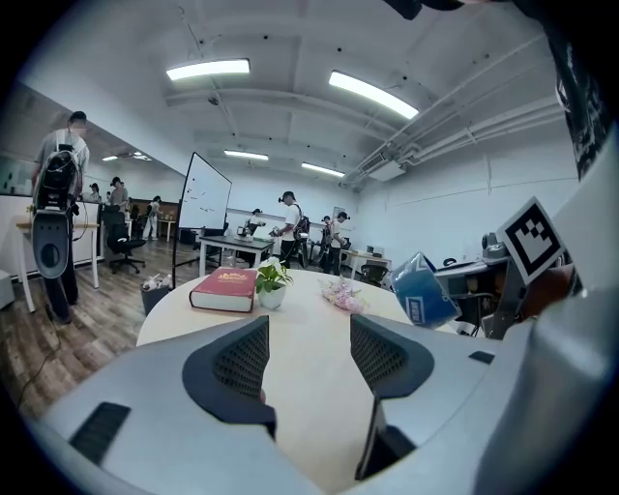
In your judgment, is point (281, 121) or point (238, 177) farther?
point (238, 177)

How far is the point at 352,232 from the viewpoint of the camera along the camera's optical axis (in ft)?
18.473

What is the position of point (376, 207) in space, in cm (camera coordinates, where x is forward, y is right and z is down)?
(433.8, 212.8, -127.7)

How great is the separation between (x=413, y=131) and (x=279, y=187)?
433.7 centimetres

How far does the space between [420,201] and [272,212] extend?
4455 millimetres

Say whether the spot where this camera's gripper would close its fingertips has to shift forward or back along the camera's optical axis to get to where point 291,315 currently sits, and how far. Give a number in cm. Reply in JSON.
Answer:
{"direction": "forward", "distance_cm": 29.9}

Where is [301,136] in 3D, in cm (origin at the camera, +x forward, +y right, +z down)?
(335.5, -22.4, -294.9)

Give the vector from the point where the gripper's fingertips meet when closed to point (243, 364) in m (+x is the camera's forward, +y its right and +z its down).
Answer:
(-0.045, -0.045, 0.013)

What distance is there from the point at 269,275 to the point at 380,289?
2.274 ft

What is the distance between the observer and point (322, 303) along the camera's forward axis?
529 millimetres

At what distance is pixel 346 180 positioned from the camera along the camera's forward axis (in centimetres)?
509.3

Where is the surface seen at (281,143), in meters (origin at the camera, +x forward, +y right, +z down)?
(3.758, -0.818, -3.070)

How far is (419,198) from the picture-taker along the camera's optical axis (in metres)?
2.739

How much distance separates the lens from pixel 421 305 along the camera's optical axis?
0.125 meters

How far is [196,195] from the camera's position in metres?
1.560

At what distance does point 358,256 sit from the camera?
3374mm

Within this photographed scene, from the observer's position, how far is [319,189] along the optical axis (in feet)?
17.399

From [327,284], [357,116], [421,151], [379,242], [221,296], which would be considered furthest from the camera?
[379,242]

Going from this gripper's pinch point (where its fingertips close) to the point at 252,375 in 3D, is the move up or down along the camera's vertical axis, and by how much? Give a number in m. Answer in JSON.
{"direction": "down", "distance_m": 0.027}

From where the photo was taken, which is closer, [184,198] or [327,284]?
[327,284]

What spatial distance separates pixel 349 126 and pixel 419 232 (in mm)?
2661

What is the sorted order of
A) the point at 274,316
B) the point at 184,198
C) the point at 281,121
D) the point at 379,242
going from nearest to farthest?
the point at 274,316 → the point at 184,198 → the point at 281,121 → the point at 379,242

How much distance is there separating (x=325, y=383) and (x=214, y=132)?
5.302 m

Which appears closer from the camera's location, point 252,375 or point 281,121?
point 252,375

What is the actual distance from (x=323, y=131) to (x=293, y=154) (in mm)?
1209

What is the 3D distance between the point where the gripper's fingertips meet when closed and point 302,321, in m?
0.321

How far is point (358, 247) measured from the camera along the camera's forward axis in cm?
510.5
